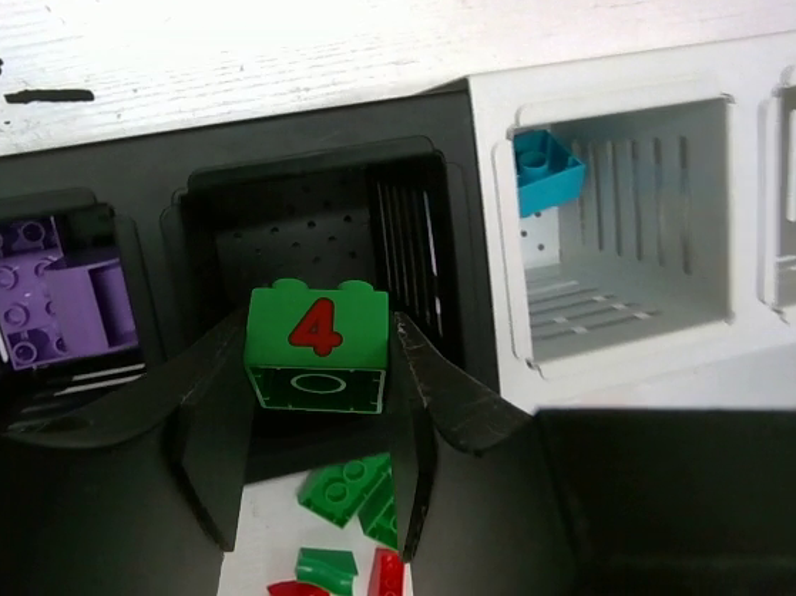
Trimming a strip off just one side edge, which side, left or right, would you crop to cut out the purple lego at (87, 289) but keep the green brick at (341, 379)?
left
If a crop mistakenly cut the purple lego at (87, 289) out of the photo, which half was kept, left or right?
right
Suppose the image is a map with north at the bottom. Is the green brick at (341, 379) north of the purple lego at (87, 289)?
yes
